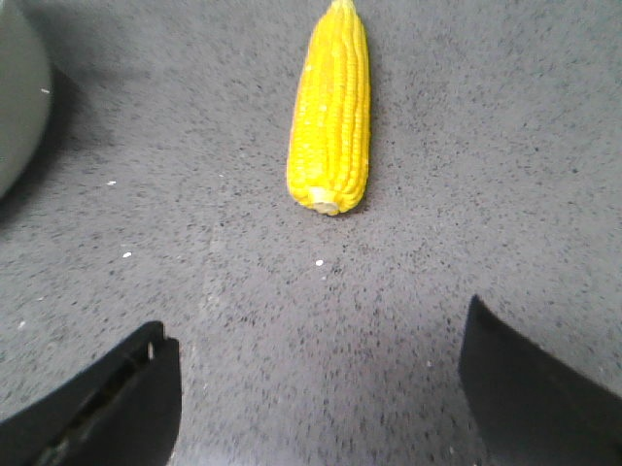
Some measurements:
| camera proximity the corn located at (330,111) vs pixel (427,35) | the corn located at (330,111) |
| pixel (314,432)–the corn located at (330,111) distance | 189 mm |
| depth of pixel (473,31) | 379 mm |
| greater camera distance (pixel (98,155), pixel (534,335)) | pixel (98,155) |
